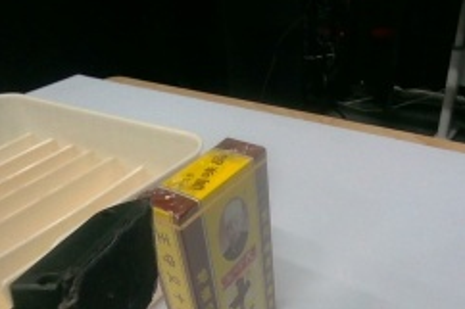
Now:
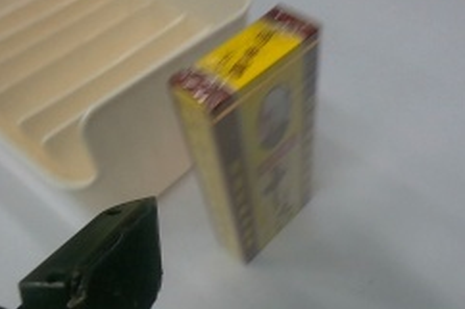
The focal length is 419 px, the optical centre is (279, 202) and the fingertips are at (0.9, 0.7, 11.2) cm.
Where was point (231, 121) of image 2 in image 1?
[196, 229]
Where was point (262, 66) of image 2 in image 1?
[220, 179]
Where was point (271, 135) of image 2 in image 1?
[234, 245]
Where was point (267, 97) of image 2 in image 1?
[226, 207]
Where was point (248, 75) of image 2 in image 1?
[209, 187]
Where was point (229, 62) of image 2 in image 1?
[191, 179]
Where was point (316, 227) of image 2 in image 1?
out of view
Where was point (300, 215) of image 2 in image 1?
out of view
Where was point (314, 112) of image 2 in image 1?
[269, 229]
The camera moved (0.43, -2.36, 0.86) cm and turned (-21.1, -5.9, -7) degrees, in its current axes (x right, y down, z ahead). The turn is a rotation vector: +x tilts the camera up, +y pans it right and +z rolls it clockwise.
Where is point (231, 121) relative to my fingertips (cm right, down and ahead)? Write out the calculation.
Match in image 1: (196, 229)
Lens distortion: small
Corrected for the turn = (196, 229) rotated by (21.1, 5.9, 7) degrees = (244, 63)
Shift in y = 63 - 121 = -58 px
Pixels from centre = 63 - 202 = -139 px
Depth = (focal length × move down - pixels from centre × move ahead) / shift = (419 × (-2.36) - (-139) × 0.86) / (-58) = (-988.84 - (-119.54)) / (-58) = -869.3 / (-58) = 15.0 cm
Right of the camera = (x - centre x) × depth / focal length = (231 - 279) × 15.0 / 419 = -1.7 cm
Down from the camera = (y - centre y) × depth / focal length = (121 - 202) × 15.0 / 419 = -2.9 cm
Offset = (right, down, depth) - fingertips = (-1.7, -2.9, 15.0) - (0.9, 0.7, 11.2) = (-2.6, -3.6, 3.8) cm
Would the fingertips close on that exact spot? no
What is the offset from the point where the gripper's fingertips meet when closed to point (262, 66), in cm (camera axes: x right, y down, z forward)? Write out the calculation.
Match in image 1: (220, 179)
Lens distortion: small
Corrected for the turn = (220, 179) rotated by (21.1, 5.9, 7) degrees = (274, 9)
Shift in y = 9 - 66 = -57 px
Pixels from centre = 9 - 202 = -193 px
Depth = (focal length × move down - pixels from centre × move ahead) / shift = (419 × (-2.36) - (-193) × 0.86) / (-57) = (-988.84 - (-165.98)) / (-57) = -822.86 / (-57) = 14.4 cm
Right of the camera = (x - centre x) × depth / focal length = (262 - 279) × 14.4 / 419 = -0.6 cm
Down from the camera = (y - centre y) × depth / focal length = (66 - 202) × 14.4 / 419 = -4.7 cm
Offset = (right, down, depth) - fingertips = (-0.6, -4.7, 14.4) - (0.9, 0.7, 11.2) = (-1.5, -5.4, 3.2) cm
Would the fingertips close on that exact spot? no
